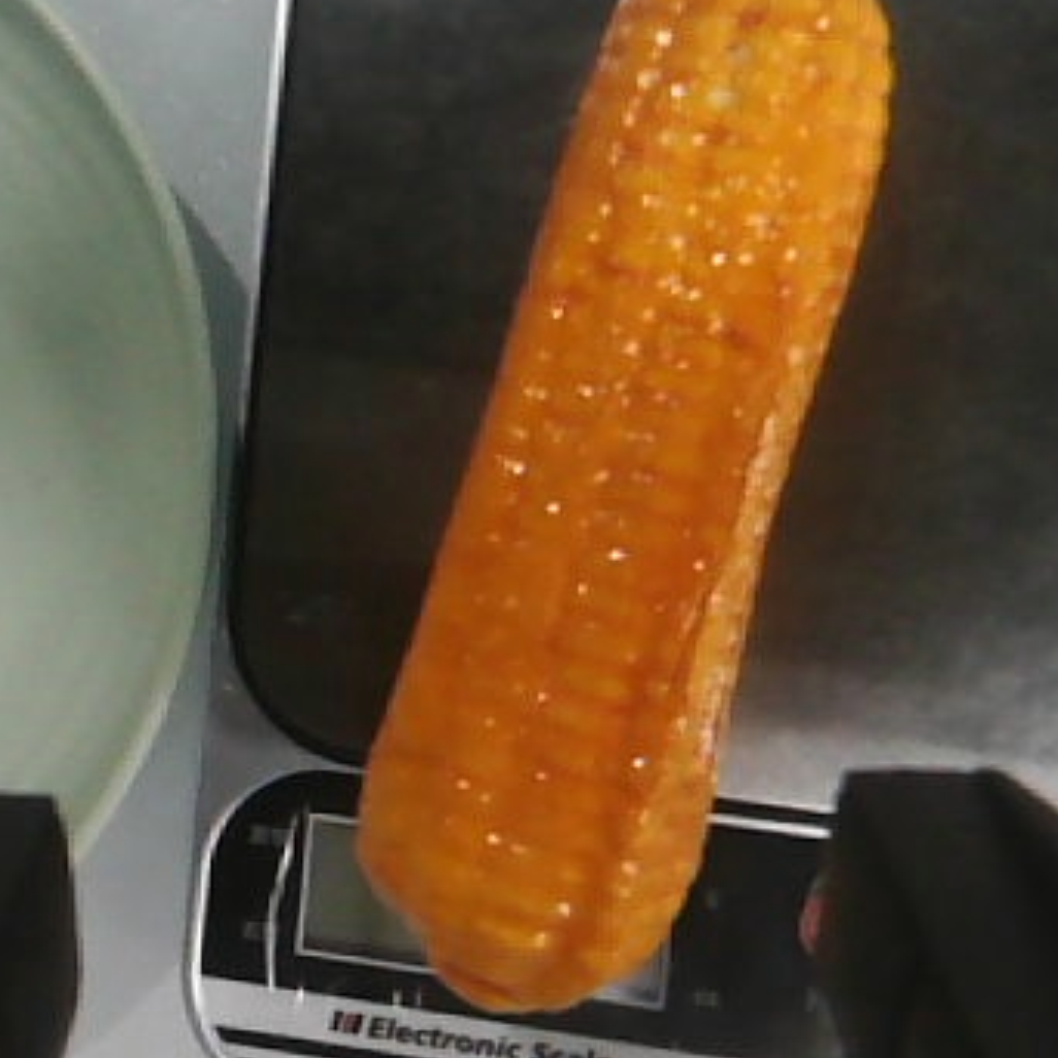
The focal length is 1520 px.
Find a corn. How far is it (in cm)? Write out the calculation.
Pixel: (539, 771)
Edge pixels: (493, 393), (781, 487)
Span in the image = √((781 − 493)² + (487 − 393)²) = 303 px
Physical span ≈ 3.5 cm
Depth = focal length × physical span ÷ span in the image = 1520 × 3.5 ÷ 303 = 17.6 cm
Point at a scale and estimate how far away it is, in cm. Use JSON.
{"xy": [1022, 576], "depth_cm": 20.0}
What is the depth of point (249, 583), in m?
0.216
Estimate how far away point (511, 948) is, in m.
0.172
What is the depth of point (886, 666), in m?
0.203
